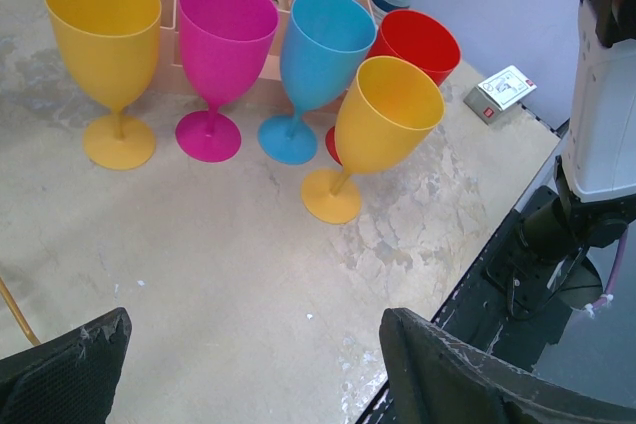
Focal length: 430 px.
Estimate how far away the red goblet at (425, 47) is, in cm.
41.5
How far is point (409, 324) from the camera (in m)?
0.13
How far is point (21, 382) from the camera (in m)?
0.09
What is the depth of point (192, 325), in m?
0.39
